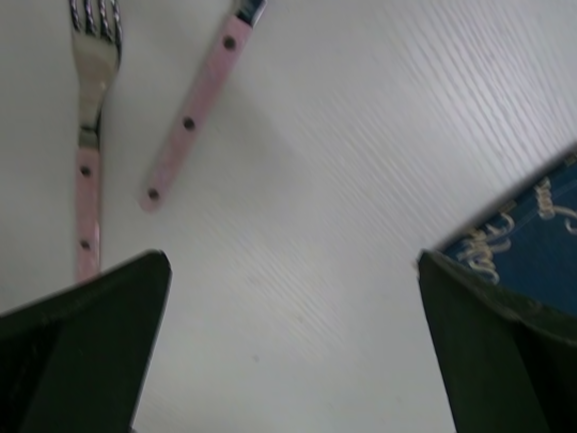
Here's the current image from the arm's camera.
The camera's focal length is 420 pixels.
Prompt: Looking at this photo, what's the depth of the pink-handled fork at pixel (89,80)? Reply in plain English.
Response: Somewhere near 21.8 cm.

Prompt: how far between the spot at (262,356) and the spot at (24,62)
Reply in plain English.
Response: They're about 22.3 cm apart.

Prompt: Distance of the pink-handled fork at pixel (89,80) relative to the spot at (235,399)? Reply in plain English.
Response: Just about 23.1 cm.

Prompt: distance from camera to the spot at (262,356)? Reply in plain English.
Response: 29.1 cm, roughly.

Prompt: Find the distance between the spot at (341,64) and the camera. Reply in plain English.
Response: 21.5 cm or so.

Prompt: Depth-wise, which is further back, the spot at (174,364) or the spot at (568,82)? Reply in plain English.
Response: The spot at (174,364).

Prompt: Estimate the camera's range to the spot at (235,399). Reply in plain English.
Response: It's roughly 30.8 cm from the lens.

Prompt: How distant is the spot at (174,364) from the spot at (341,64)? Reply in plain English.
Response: ~22.4 cm

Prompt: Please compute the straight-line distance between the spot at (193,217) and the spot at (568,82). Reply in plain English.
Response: 22.2 cm

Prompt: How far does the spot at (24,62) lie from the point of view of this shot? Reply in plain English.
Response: I'd estimate 21.6 cm.

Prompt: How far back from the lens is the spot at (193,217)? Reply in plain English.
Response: It's 25.0 cm away.

